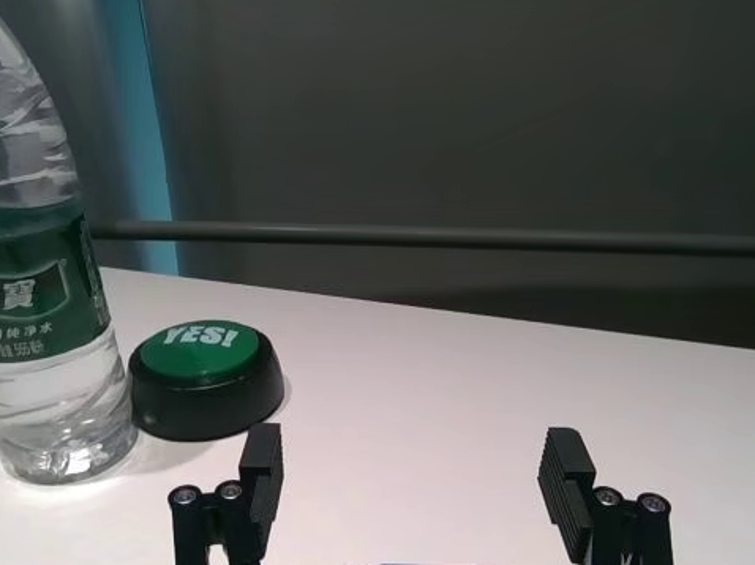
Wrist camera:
Prompt: Camera distance of the low green button at 206,377 (m)? Format: JSON
Response: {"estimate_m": 0.315}

Prompt: teleop here, will the low green button at 206,377 fit between the pads at 0.036 m open? Format: JSON
Response: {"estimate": false}

